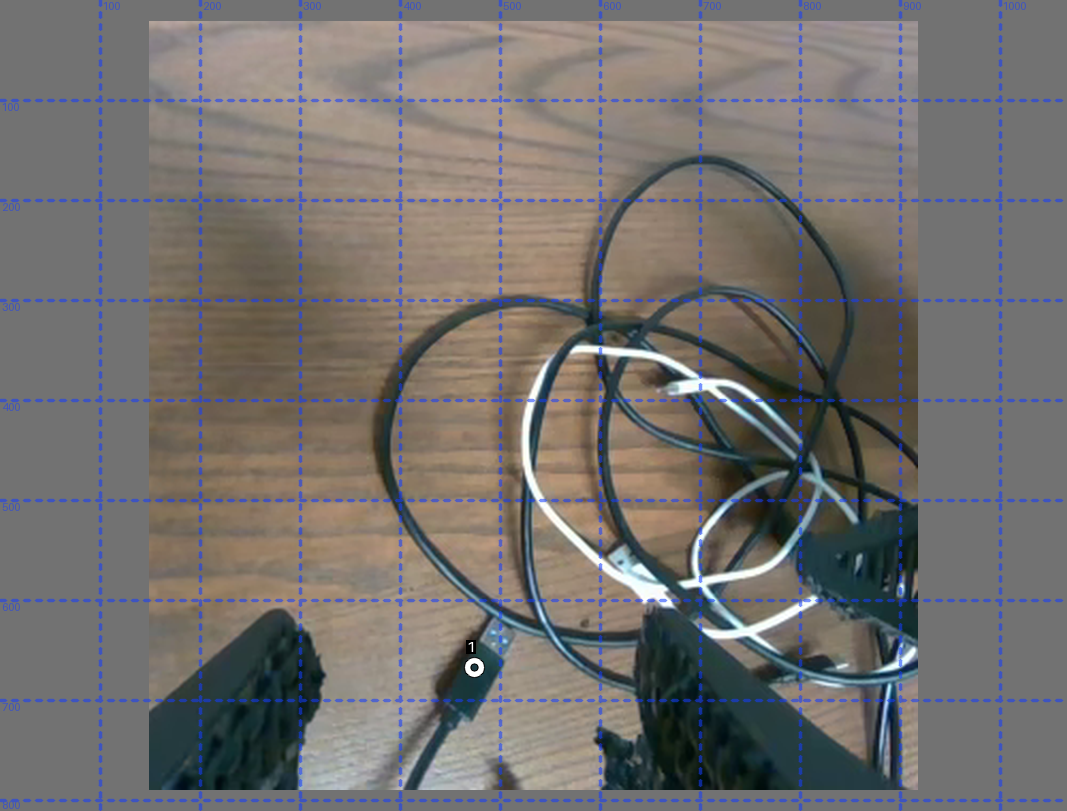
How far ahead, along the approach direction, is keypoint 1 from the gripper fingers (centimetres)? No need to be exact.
13 centimetres
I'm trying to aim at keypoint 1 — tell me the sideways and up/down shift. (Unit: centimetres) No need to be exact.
right: 0 centimetres / down: 14 centimetres
